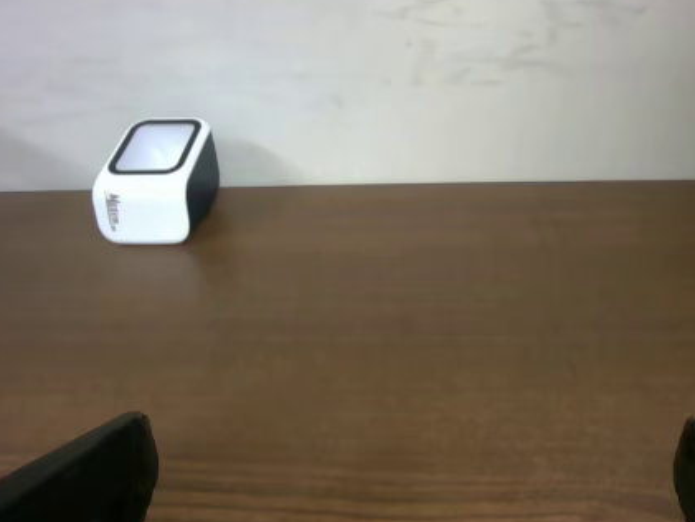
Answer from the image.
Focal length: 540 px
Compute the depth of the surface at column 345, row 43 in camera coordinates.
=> That's 562 mm.
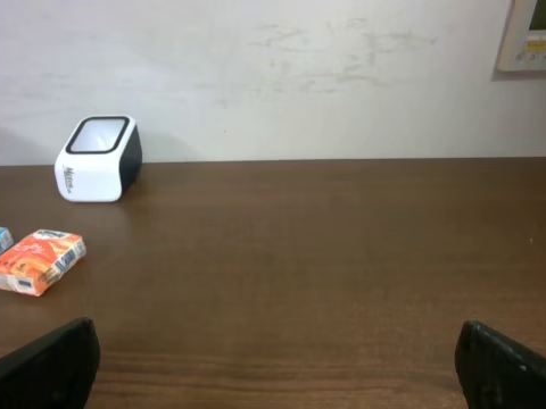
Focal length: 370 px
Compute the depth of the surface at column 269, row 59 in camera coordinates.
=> That's 561 mm.
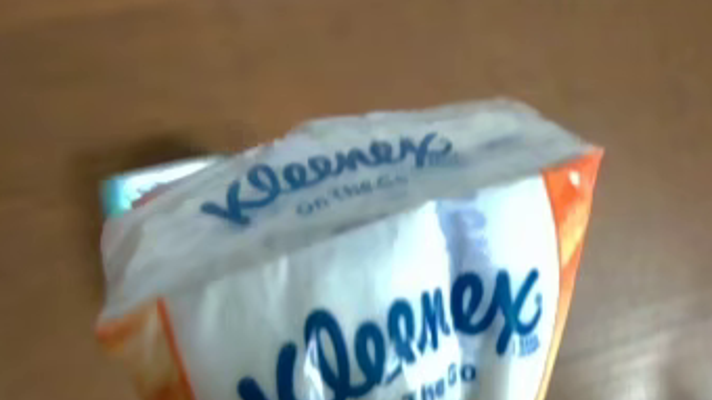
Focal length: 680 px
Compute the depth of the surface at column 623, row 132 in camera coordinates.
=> That's 425 mm.
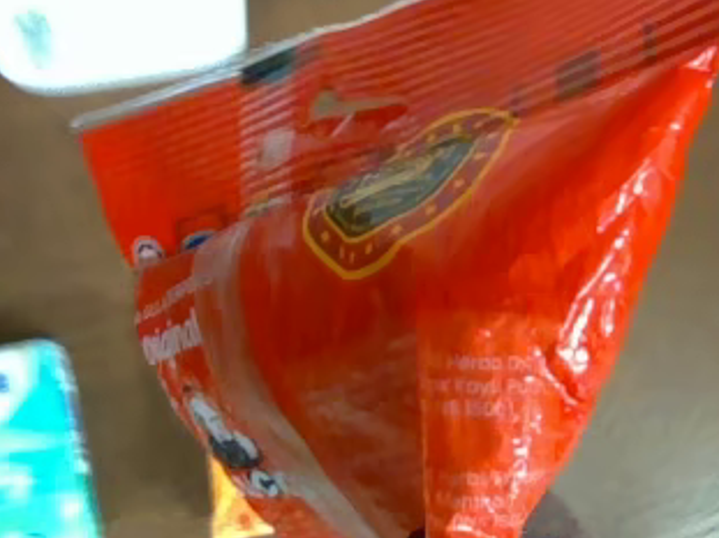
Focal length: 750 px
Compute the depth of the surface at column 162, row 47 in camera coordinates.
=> That's 303 mm.
